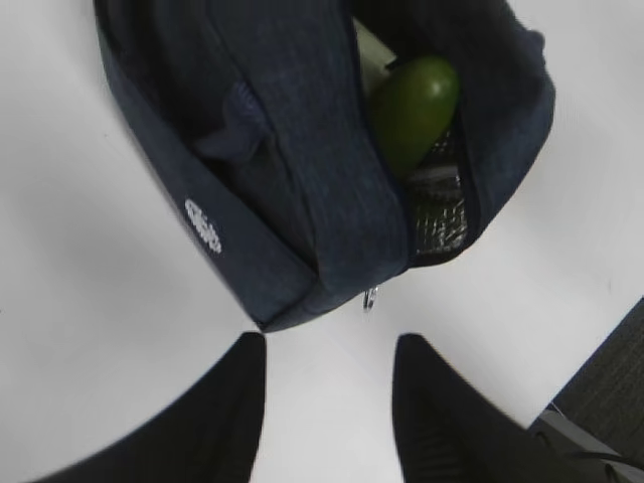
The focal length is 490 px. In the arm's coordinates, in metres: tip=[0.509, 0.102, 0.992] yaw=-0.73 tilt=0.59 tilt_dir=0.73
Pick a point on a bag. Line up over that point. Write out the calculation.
Bag: at (293, 171)
Spot straight below the gripper: (302, 348)
Error right in the picture ≈ -0.010 m
Error up in the picture ≈ 0.057 m
Picture right, in the arm's axes = (cos(yaw), sin(yaw)) = (cos(-0.73), sin(-0.73)) = (0.745, -0.667)
Picture up, in the arm's axes = (-sin(yaw), cos(yaw)) = (0.667, 0.745)
Move = error right × picture right + error up × picture up = -0.010 × (0.745, -0.667) + 0.057 × (0.667, 0.745) = (0.031, 0.049) m
New position = tip + move = (0.509, 0.102) + (0.031, 0.049) = (0.540, 0.151) m
Distance to move = √(0.031² + 0.049²) = 0.058 m
Already lined up (within 0.02 m)? 0.058 ≥ 0.02, so no
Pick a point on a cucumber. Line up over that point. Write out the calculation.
Cucumber: at (413, 106)
Spot straight below the gripper: (302, 348)
Error right in the picture ≈ 0.038 m
Error up in the picture ≈ 0.101 m
Picture right, in the arm's axes = (cos(yaw), sin(yaw)) = (cos(-0.73), sin(-0.73)) = (0.745, -0.667)
Picture up, in the arm's axes = (-sin(yaw), cos(yaw)) = (0.667, 0.745)
Move = error right × picture right + error up × picture up = 0.038 × (0.745, -0.667) + 0.101 × (0.667, 0.745) = (0.096, 0.050) m
New position = tip + move = (0.509, 0.102) + (0.096, 0.050) = (0.605, 0.152) m
Distance to move = √(0.096² + 0.050²) = 0.108 m
Already lined up (within 0.02 m)? 0.108 ≥ 0.02, so no
